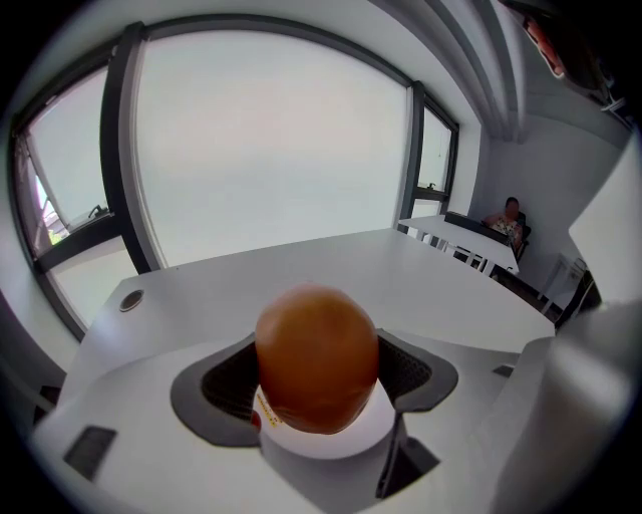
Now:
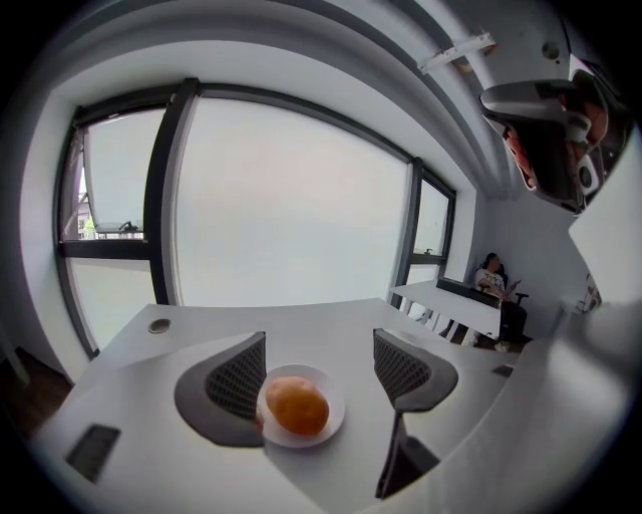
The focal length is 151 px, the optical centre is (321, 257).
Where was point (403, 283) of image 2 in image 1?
[408, 216]
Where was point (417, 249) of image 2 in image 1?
[421, 183]
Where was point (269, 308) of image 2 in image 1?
[266, 248]
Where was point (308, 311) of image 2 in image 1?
[315, 245]
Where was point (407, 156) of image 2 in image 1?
[406, 79]
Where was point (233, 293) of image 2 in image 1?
[224, 247]
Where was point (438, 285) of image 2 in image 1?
[446, 219]
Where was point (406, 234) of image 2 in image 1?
[409, 166]
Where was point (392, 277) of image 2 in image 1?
[396, 212]
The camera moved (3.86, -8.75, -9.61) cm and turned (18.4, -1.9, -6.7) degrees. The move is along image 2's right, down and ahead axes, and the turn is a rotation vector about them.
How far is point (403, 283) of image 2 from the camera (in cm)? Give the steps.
Same point in image 1: (408, 216)
Lens distortion: too large to triangulate
Estimated depth ≈ 124.2 cm
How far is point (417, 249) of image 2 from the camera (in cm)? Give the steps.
Same point in image 1: (421, 183)
Lens distortion: too large to triangulate
Estimated depth ≈ 132.2 cm
